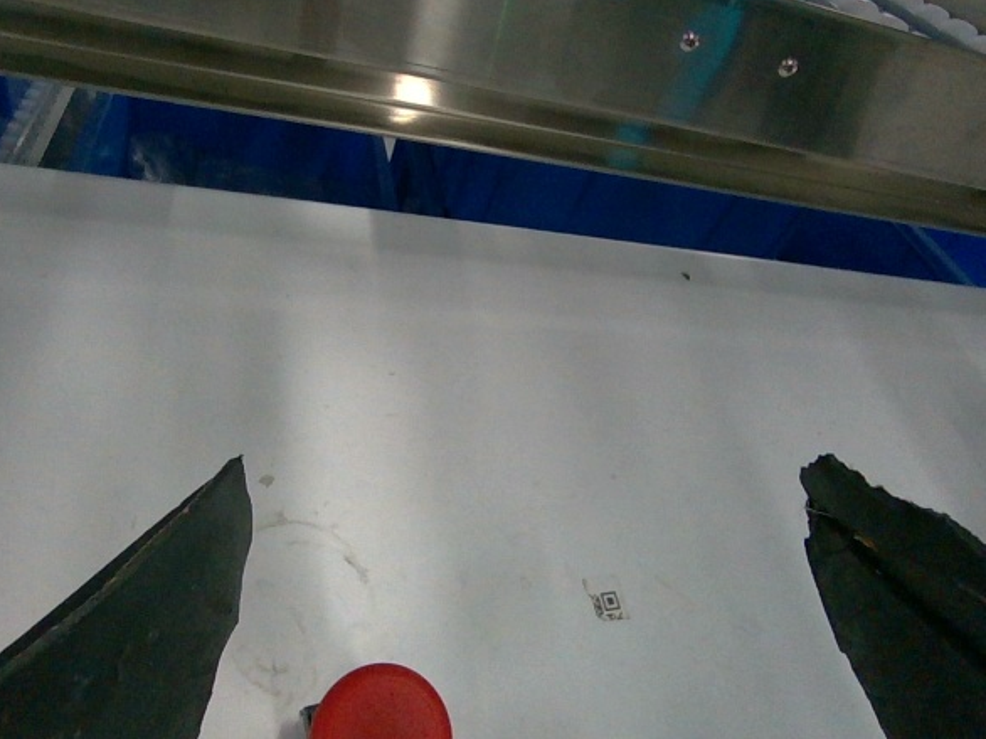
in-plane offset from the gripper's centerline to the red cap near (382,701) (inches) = left: 1.1 / down: 4.0
